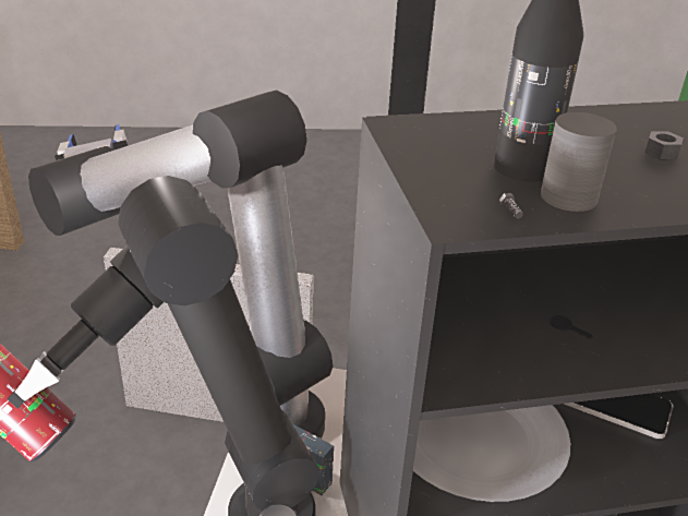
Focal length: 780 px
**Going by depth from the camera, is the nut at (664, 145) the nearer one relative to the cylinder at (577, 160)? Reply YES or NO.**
NO.

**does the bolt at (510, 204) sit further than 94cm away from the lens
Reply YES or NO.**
NO.

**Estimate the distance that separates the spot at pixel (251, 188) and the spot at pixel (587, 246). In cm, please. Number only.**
45.5

